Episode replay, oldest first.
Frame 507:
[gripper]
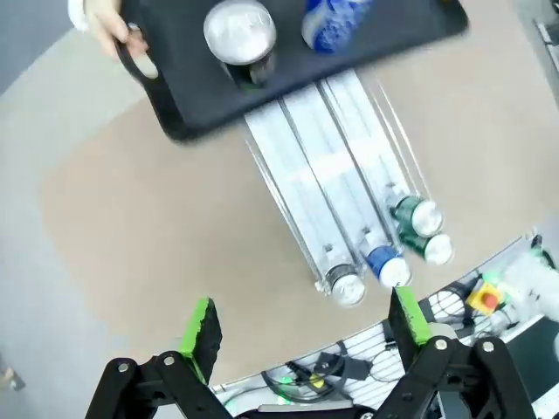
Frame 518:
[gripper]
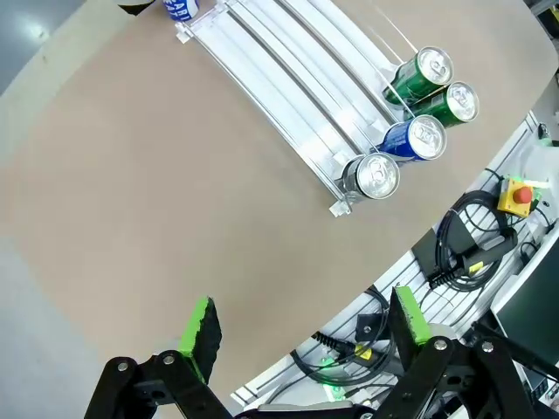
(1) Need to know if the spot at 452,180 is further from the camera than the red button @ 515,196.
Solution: No
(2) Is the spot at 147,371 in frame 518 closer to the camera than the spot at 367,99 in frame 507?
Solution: Yes
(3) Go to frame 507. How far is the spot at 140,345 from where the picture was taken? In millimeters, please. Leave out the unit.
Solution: 614
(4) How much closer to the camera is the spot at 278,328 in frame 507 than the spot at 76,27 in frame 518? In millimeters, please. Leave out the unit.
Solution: 627
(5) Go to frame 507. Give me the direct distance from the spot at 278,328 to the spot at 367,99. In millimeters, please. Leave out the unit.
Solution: 463
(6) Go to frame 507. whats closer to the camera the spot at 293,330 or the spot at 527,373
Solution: spot at 293,330
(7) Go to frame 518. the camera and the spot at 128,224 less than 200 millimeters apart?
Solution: No
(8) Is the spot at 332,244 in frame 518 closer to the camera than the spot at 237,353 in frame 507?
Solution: Yes
